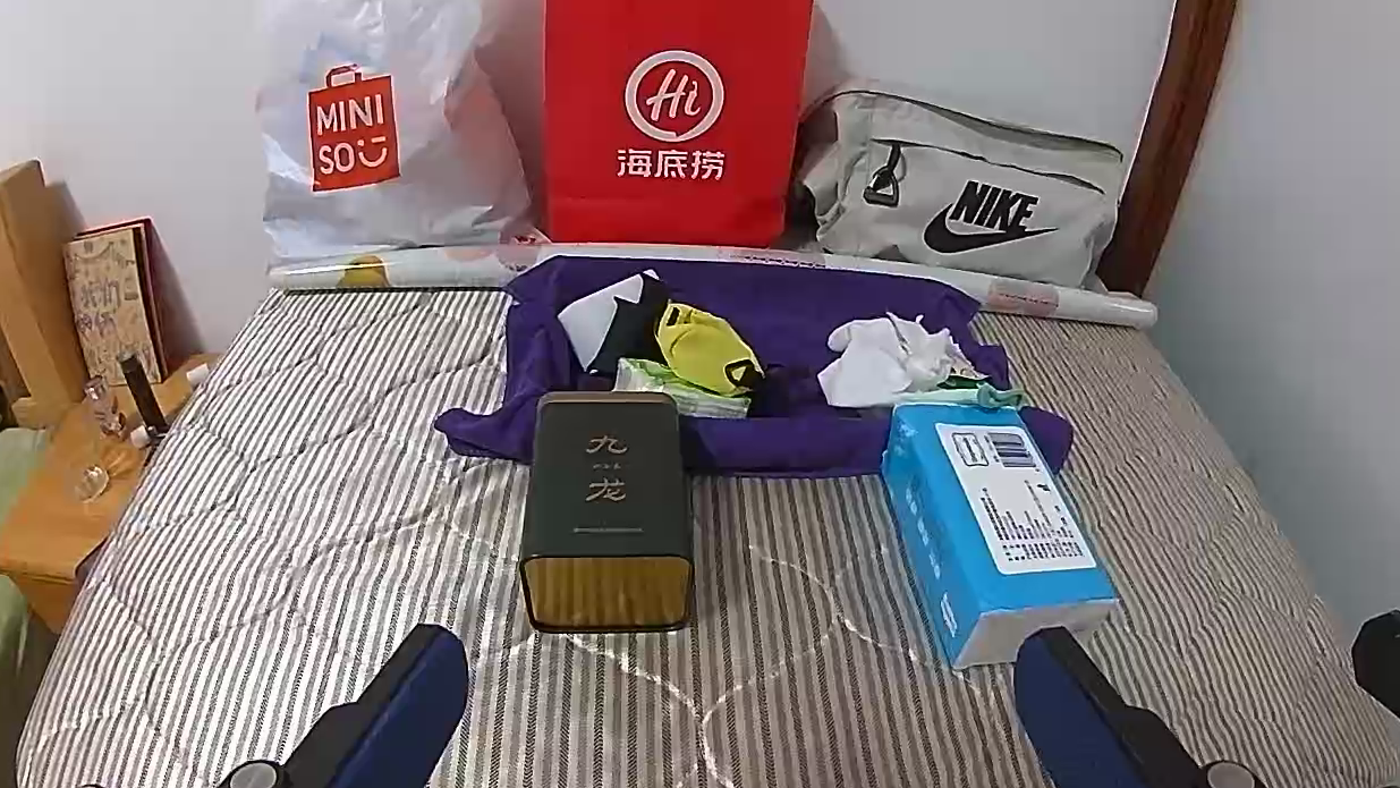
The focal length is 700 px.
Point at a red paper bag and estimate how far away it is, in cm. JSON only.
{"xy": [675, 106], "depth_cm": 55.7}
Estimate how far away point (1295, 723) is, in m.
0.325
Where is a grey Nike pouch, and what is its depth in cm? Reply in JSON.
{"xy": [969, 196], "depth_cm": 61.3}
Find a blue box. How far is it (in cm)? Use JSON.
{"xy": [992, 525], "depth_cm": 35.0}
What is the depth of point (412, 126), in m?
0.474
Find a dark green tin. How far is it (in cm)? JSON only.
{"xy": [609, 519], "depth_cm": 31.9}
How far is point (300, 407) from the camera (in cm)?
43.7
